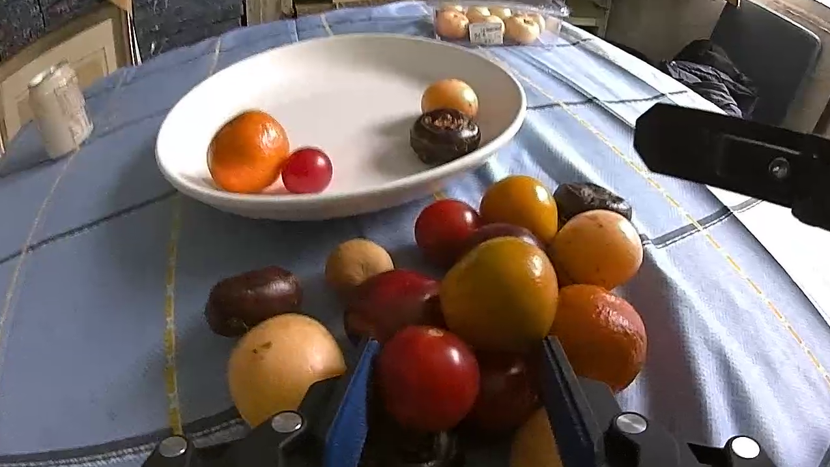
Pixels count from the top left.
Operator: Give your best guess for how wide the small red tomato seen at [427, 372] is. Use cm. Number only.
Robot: 2.9
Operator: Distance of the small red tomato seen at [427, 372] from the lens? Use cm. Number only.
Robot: 10.3
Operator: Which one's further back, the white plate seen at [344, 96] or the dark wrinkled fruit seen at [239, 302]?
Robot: white plate
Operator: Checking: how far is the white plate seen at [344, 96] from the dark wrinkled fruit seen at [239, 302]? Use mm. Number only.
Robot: 223
